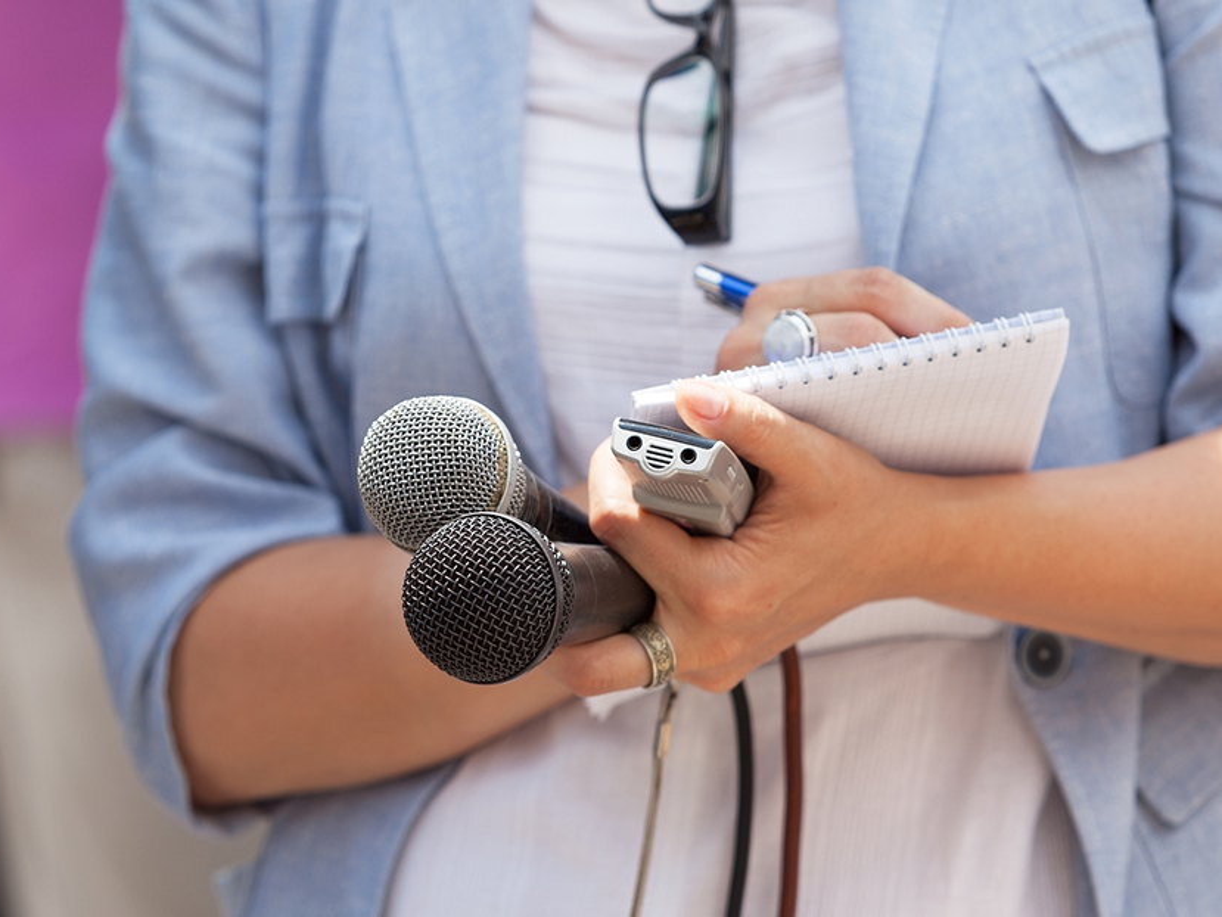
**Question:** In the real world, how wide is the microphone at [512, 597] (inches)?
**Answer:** Maybe 1.8 inches.

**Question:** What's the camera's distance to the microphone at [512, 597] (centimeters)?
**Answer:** Approximately 50.9 centimeters.

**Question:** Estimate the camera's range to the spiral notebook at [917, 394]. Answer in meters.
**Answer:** 0.607 meters from the camera.

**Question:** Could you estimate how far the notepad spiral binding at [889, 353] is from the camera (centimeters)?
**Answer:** Looks like 58.5 centimeters.

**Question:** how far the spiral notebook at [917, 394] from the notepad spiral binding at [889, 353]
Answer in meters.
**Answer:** It's about 0.028 meters.

